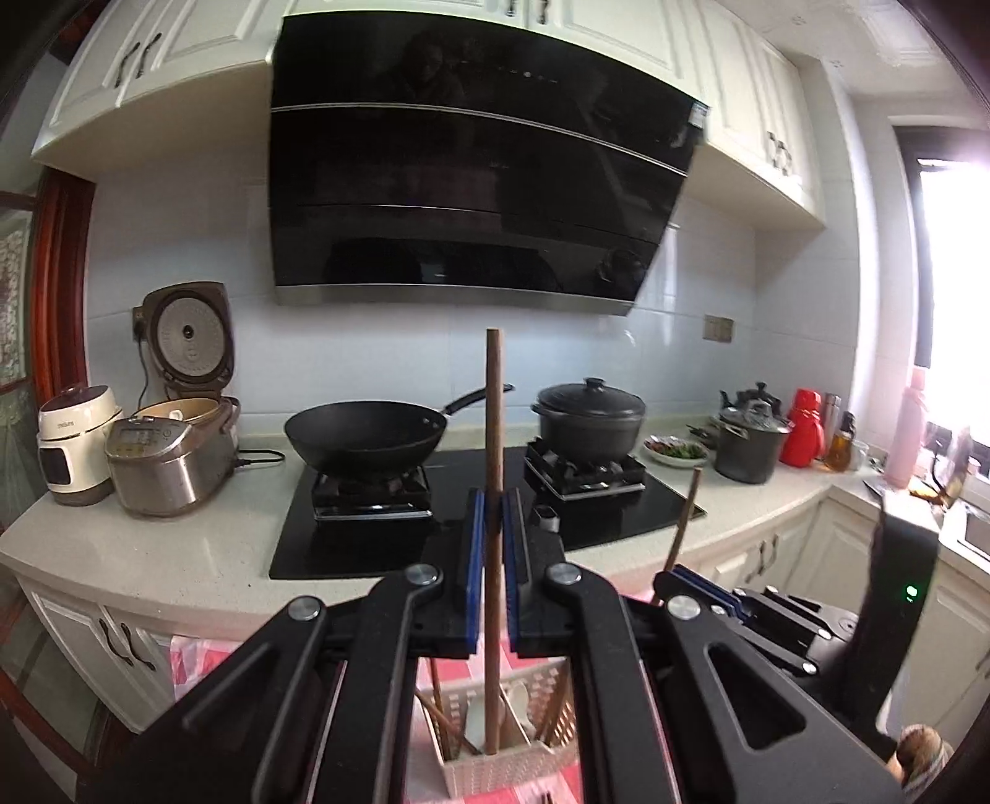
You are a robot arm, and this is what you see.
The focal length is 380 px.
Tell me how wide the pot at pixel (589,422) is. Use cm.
22.5 centimeters
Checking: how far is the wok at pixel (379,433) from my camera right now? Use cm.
78.4 centimeters
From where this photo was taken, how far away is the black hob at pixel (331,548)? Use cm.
52.8 centimeters
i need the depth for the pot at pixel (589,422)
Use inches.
27.7 inches
